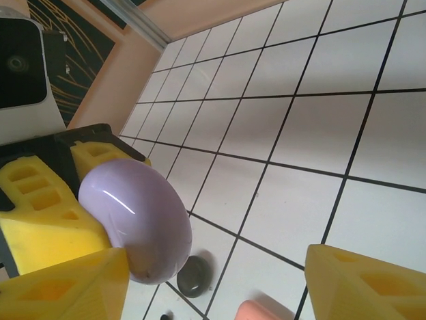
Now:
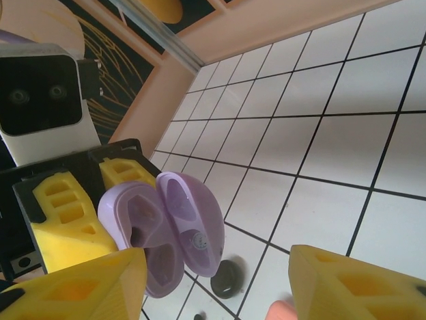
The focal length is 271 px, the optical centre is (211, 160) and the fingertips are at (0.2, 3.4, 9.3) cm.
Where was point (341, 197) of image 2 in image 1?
[313, 186]
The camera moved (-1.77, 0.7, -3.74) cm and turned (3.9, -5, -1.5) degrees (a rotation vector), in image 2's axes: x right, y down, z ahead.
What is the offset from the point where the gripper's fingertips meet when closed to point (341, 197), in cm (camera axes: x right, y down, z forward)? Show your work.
In image 1: (313, 186)
Lens distortion: small
Without the rotation = (313, 186) rotated by (-3.9, 5, 1.5) degrees = (341, 209)
Parallax in y = 209 − 197 = 12 px
Pixels from centre = 209 − 160 = 49 px
Depth = (focal length × move down − pixels from centre × move ahead) ÷ parallax = (271 × 0.7 − 49 × (-3.74)) ÷ 12 = (189.7 − (-183.26)) ÷ 12 = 372.96 ÷ 12 = 31.1 cm
Right of the camera = (x − centre x) × depth ÷ focal length = (341 − 211) × 31.1 ÷ 271 = 14.9 cm
Down from the camera = (y − centre y) × depth ÷ focal length = (197 − 160) × 31.1 ÷ 271 = 4.2 cm
Offset = (right, down, depth) − fingertips = (14.9, 4.2, 31.1) − (0.2, 3.4, 9.3) = (14.7, 0.8, 21.8) cm
If I closed now, would that point be between the fingertips? no
